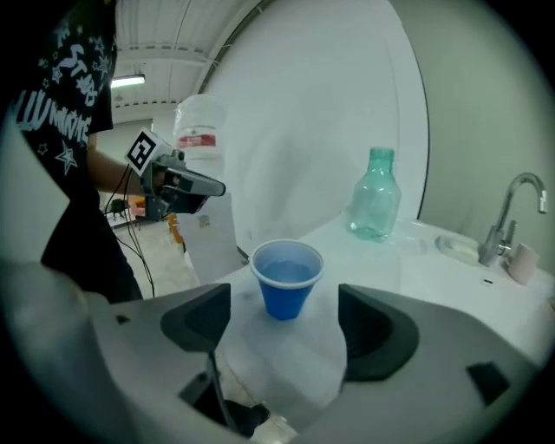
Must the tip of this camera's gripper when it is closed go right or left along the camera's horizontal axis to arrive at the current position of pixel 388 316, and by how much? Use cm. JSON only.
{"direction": "right", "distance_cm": 5.1}

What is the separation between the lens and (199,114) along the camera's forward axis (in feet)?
1.508

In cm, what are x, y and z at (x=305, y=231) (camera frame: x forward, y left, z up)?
(67.3, -13.1, -5.4)

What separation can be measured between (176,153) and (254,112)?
860 millimetres

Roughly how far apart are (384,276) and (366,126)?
475mm

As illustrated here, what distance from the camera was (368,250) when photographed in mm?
274

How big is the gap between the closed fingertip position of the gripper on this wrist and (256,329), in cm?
6.8

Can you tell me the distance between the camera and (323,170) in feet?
1.721

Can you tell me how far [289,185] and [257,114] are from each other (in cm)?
58.1

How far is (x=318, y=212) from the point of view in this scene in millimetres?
589

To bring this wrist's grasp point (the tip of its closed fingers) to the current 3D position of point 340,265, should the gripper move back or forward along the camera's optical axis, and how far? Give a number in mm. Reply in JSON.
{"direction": "forward", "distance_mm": 121}

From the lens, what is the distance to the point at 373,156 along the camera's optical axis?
27.6cm

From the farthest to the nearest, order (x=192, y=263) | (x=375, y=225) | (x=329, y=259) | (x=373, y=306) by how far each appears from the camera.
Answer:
(x=192, y=263), (x=375, y=225), (x=329, y=259), (x=373, y=306)

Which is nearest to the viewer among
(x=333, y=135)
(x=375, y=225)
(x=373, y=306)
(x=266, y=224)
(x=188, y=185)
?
(x=373, y=306)

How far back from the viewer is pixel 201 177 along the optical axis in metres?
0.200

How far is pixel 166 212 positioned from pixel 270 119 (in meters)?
0.783

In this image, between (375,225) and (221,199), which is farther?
(221,199)

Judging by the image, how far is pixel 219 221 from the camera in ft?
2.150

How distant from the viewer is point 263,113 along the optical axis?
2.315ft

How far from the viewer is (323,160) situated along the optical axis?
510 millimetres

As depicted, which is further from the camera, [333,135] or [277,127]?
[277,127]

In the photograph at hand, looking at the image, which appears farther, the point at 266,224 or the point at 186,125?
the point at 266,224

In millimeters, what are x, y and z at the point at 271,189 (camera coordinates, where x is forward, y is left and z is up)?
(808, 55, 197)

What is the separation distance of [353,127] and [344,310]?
55.9cm

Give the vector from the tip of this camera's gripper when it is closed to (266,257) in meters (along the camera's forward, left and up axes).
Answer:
(0.036, 0.009, 0.012)

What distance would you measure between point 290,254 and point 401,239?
0.374 m

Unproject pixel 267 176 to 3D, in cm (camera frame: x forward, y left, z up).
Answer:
(81.1, 8.4, 28.4)
